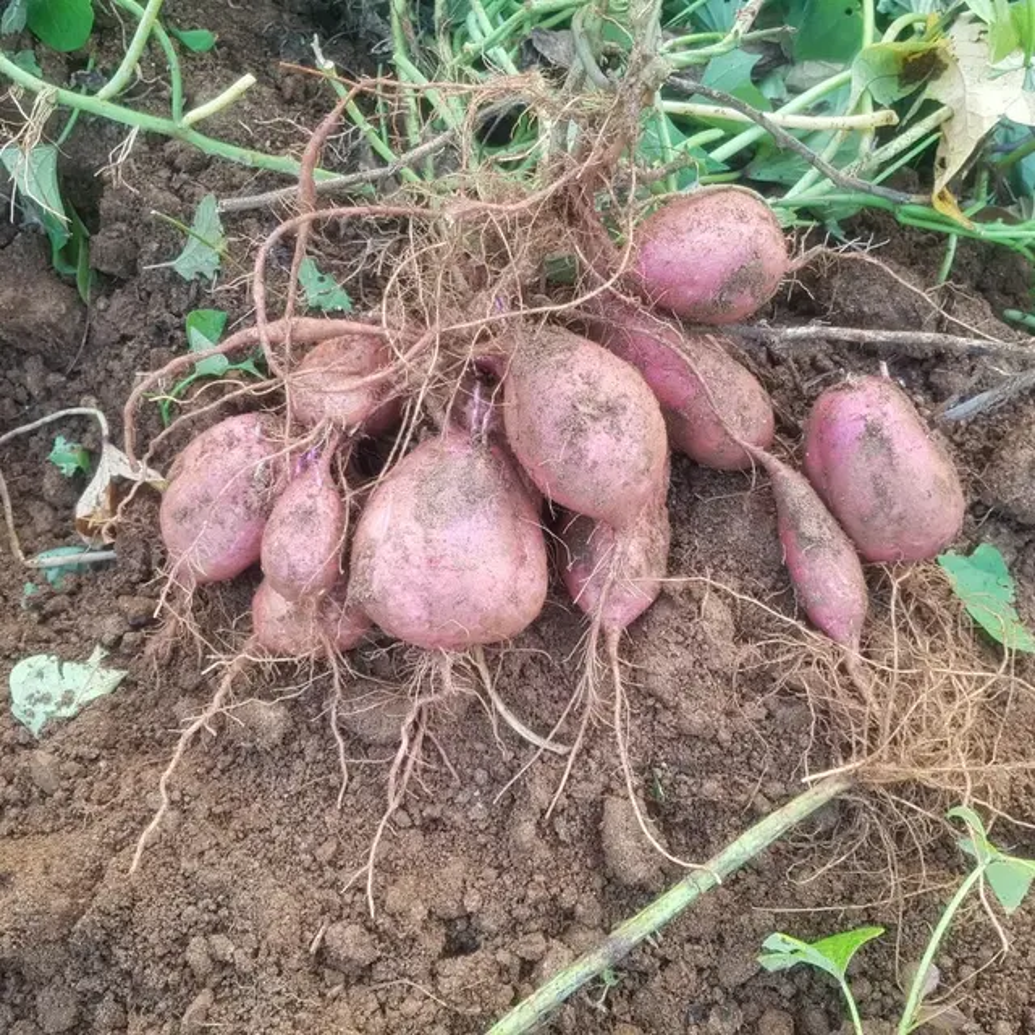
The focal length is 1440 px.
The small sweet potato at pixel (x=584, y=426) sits 77.1 centimeters from the camera.
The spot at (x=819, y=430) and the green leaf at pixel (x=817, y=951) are 30.6 centimeters apart.
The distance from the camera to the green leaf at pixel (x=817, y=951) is 71.6 centimeters.
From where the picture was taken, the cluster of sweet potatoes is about 78.0 centimeters away.
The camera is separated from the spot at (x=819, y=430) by 86.0 centimeters.
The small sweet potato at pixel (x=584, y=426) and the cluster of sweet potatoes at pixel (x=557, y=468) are 2.8 centimeters apart.
